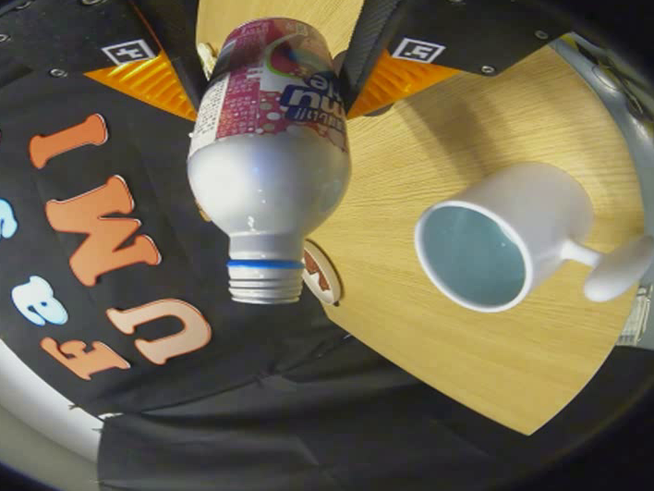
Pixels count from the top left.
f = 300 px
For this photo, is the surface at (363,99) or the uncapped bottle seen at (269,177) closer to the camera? the uncapped bottle seen at (269,177)
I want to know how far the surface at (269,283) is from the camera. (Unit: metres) approximately 0.106 m
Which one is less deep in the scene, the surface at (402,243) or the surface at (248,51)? the surface at (248,51)
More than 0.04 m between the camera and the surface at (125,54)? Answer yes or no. yes
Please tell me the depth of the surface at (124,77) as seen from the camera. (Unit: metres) approximately 0.076 m
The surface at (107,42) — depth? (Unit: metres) approximately 0.047 m
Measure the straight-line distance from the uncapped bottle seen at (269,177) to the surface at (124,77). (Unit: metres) approximately 0.077 m
